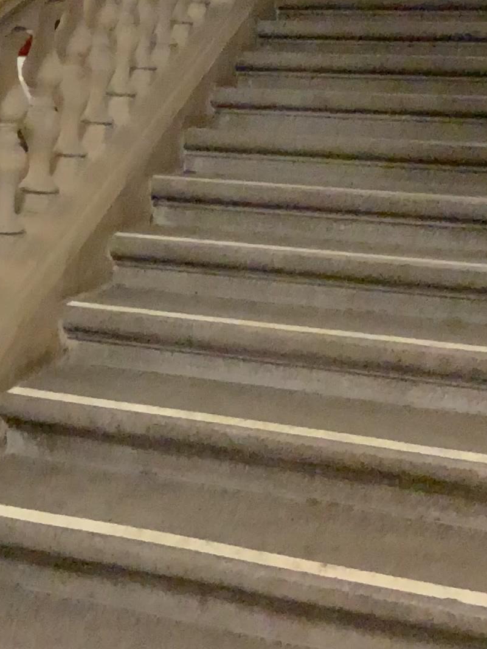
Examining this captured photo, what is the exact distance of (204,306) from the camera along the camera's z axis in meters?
2.63

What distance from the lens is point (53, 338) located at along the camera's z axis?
2565mm

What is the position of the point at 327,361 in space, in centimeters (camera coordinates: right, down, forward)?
(21, 9, 247)

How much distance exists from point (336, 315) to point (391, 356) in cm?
20

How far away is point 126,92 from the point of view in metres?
3.21

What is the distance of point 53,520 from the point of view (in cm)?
197

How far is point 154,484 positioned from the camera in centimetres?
219

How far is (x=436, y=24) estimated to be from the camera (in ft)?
13.3

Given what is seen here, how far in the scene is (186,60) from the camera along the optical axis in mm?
3647

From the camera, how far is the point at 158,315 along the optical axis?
2570mm

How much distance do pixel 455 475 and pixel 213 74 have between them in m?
2.28

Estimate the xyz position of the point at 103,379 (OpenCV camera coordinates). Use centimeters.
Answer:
(-35, 14, 246)

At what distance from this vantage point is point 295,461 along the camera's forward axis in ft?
7.14

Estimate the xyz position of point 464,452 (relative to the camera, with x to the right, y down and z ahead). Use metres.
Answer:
(0.47, 0.27, 2.10)
